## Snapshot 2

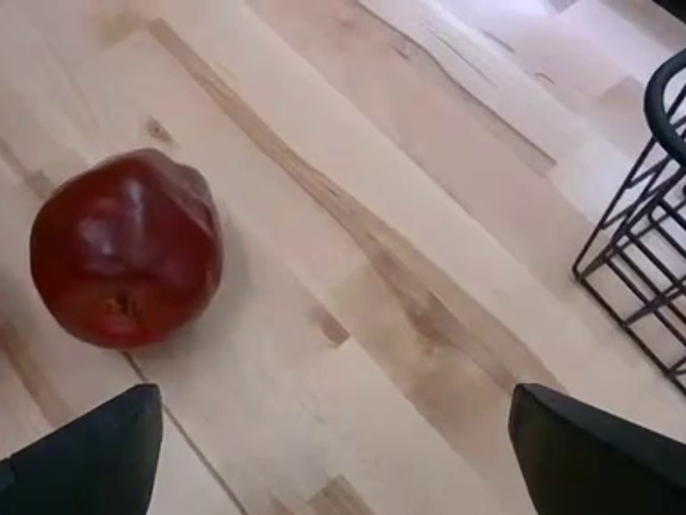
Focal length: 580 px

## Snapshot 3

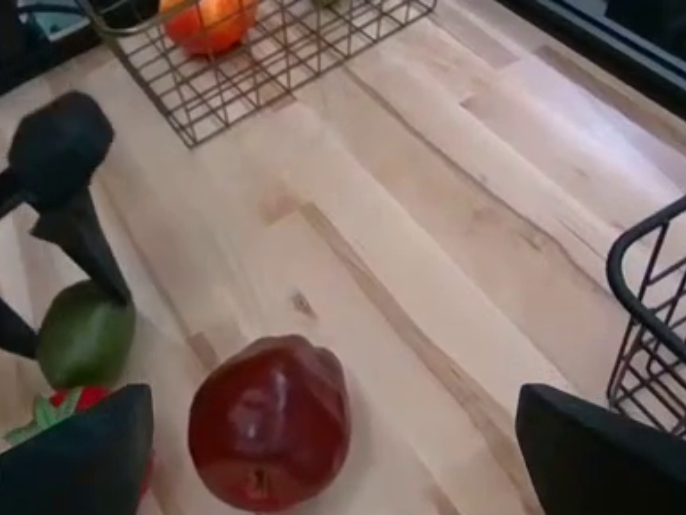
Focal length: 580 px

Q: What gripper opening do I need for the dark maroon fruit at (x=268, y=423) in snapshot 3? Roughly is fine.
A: around 3 inches
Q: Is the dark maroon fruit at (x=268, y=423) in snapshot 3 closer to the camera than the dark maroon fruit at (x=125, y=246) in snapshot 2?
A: no
